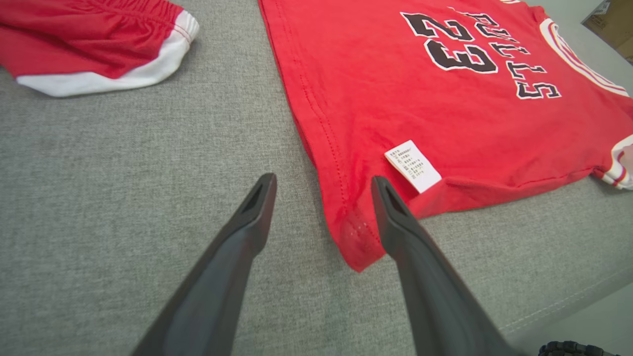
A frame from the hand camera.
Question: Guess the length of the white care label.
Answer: approximately 0.029 metres

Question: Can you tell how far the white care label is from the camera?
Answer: approximately 0.136 metres

